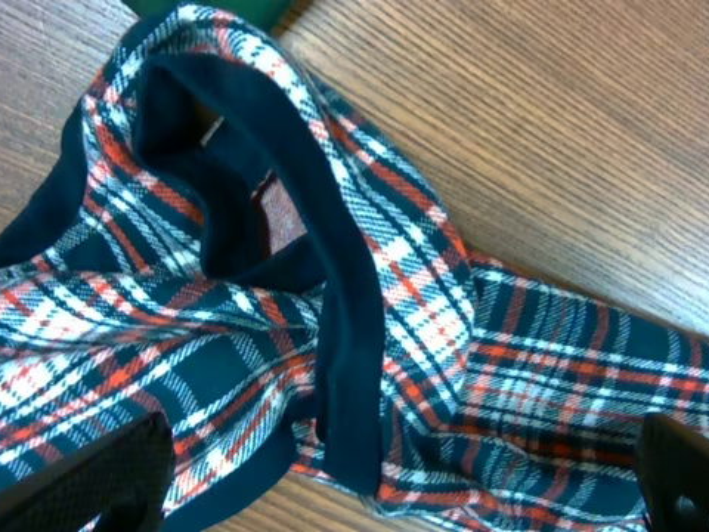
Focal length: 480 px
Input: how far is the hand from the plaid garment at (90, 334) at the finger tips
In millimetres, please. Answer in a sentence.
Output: The plaid garment at (90, 334) sits 119 millimetres from the gripper's fingertips.
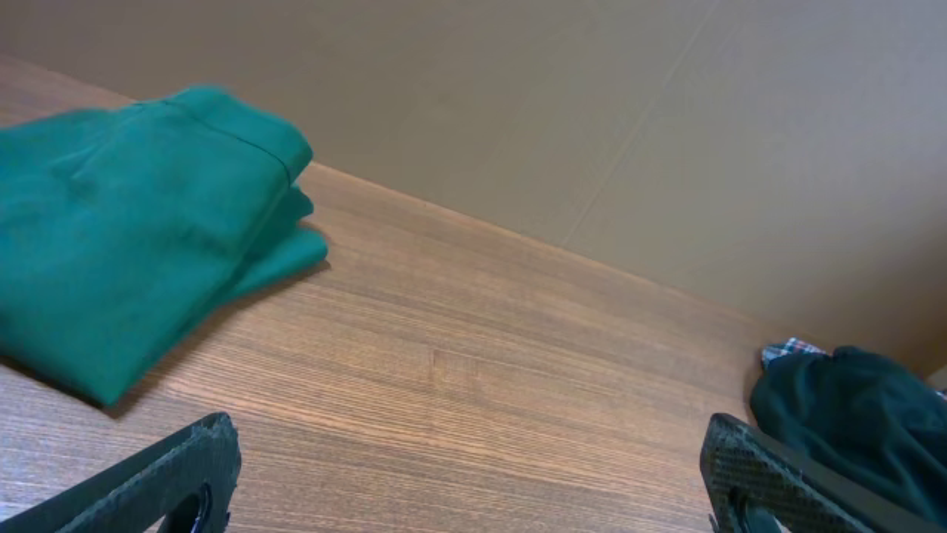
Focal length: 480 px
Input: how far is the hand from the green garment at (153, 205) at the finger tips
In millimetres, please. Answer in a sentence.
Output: The green garment at (153, 205) sits 293 millimetres from the gripper's fingertips.
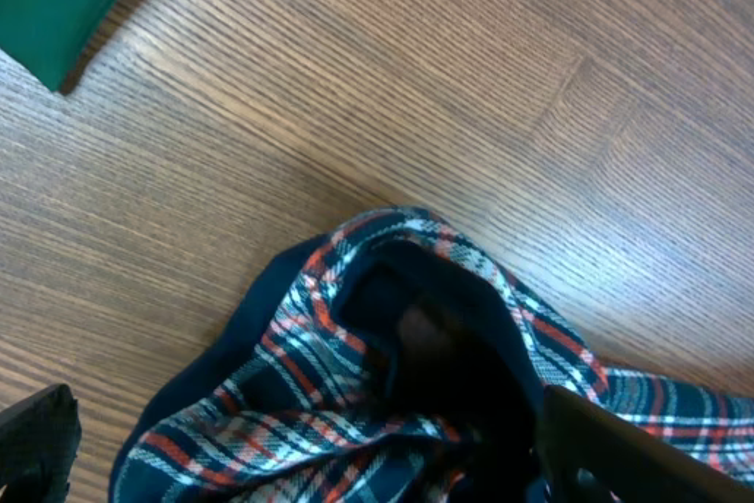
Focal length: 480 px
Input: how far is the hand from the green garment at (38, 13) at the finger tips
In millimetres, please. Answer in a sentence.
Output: The green garment at (38, 13) sits 144 millimetres from the gripper's fingertips.
